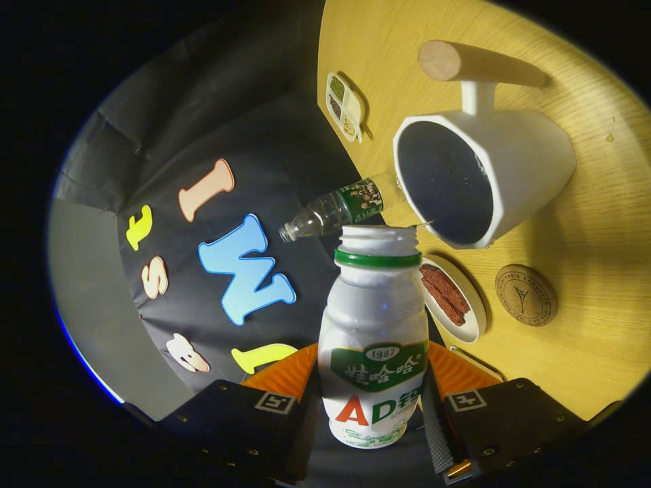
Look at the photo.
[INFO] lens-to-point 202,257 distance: 728mm
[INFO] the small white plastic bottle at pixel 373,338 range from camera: 83mm
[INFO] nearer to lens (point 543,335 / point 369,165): point 543,335
